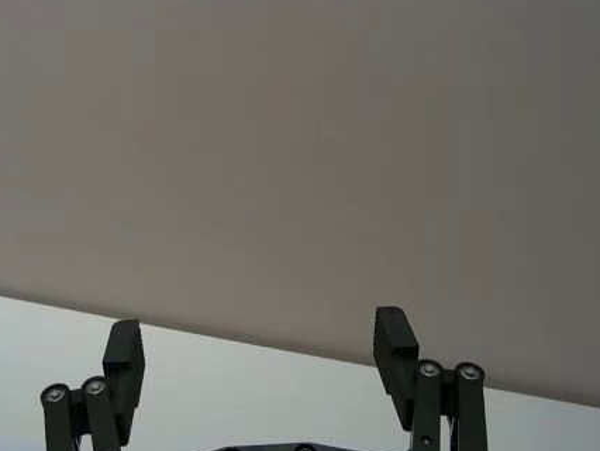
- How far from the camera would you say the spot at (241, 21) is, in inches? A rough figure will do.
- About 14 in from the camera.
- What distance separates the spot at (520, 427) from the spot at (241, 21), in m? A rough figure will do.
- They're about 0.34 m apart.
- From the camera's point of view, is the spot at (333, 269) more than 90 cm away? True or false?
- false
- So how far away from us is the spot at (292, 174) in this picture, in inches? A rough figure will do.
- Approximately 16 in.
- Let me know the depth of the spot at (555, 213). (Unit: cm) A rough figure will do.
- Depth: 38 cm.
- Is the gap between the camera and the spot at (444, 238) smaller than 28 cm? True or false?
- false
